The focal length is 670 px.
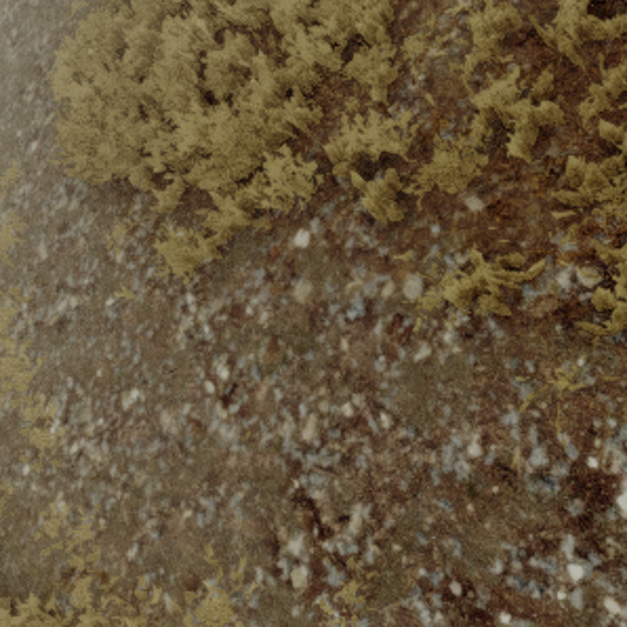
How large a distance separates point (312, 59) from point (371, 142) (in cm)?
105

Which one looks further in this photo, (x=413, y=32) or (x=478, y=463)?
(x=413, y=32)

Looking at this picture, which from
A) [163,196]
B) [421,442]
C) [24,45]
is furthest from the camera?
[24,45]

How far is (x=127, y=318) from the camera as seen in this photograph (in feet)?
21.5

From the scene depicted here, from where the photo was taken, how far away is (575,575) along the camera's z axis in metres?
4.19

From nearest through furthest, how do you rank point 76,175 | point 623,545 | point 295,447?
point 623,545 → point 295,447 → point 76,175

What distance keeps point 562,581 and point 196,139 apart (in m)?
4.25

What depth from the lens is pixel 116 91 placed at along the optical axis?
7259 mm

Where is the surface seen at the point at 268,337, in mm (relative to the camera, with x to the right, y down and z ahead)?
(-393, 162, 5635)

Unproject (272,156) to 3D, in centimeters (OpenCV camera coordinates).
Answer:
(-35, -133, 550)

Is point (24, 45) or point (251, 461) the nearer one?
point (251, 461)

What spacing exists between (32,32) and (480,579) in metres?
8.97

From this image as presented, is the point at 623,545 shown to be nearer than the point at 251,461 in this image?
Yes

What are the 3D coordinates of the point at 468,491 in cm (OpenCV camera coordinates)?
(94, 106, 458)

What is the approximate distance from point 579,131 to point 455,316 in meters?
1.52

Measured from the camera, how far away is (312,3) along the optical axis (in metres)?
6.29

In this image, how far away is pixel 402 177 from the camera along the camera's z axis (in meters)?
5.32

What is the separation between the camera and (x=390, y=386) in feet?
16.4

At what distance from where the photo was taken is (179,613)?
547cm

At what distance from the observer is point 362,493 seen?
4928mm

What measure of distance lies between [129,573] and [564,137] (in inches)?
188

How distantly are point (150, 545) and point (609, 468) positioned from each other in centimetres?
353

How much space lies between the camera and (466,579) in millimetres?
4481
